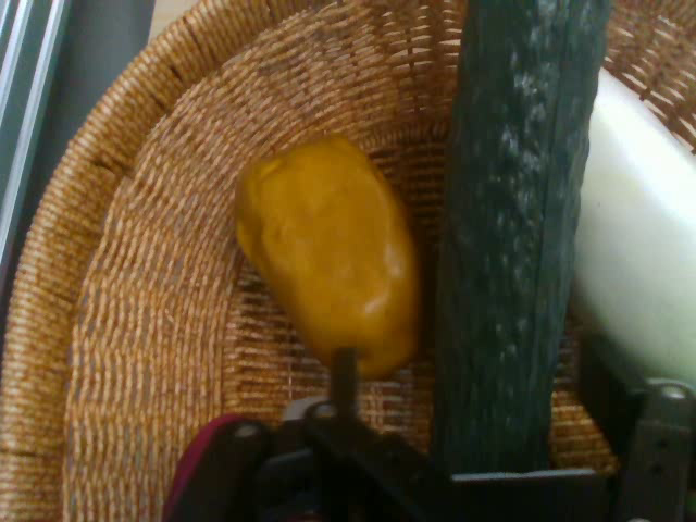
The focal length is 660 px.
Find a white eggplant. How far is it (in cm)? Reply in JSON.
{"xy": [642, 250], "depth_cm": 19.0}
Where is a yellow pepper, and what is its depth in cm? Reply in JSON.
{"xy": [332, 250], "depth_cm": 21.4}
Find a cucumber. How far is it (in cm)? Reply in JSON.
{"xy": [511, 218], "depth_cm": 18.2}
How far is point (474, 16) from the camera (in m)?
0.187
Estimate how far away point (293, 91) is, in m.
0.246
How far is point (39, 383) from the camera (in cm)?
20.9
